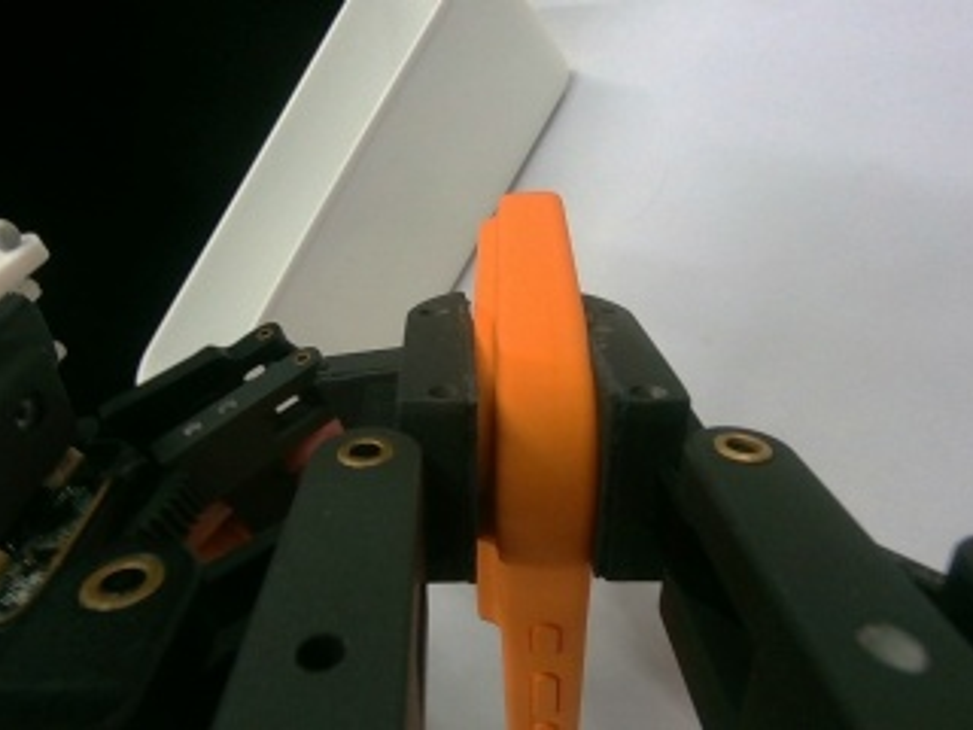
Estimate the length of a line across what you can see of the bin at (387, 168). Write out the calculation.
Actual size ≈ 13.1 cm
Edge pixels: (262, 152), (463, 266)
Size in the image = sqrt((463 - 262)^2 + (266 - 152)^2) = 231 px
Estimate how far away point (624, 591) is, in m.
0.238
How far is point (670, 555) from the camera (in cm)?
7.6
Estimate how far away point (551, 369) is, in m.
0.079
